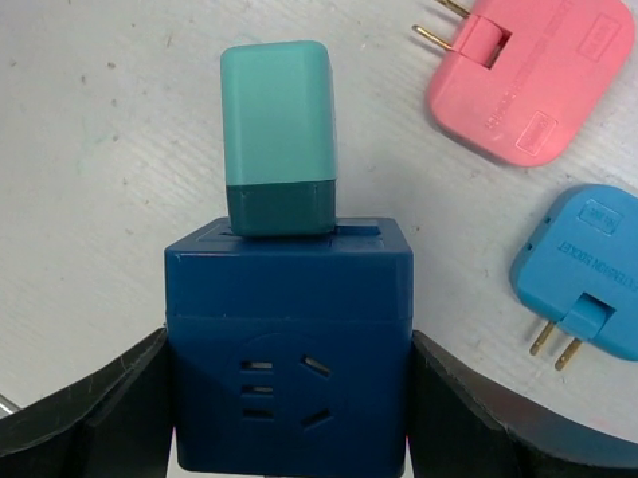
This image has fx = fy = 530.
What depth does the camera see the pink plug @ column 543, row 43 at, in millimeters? 189 mm.
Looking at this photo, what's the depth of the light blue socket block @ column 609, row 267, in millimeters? 202 mm.
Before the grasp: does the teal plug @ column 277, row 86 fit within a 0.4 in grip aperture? No.
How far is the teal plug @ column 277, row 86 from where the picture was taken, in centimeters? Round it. 12 cm.
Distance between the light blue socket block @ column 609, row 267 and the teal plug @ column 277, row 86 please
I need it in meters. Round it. 0.16 m.
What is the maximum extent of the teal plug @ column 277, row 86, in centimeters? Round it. 4 cm.
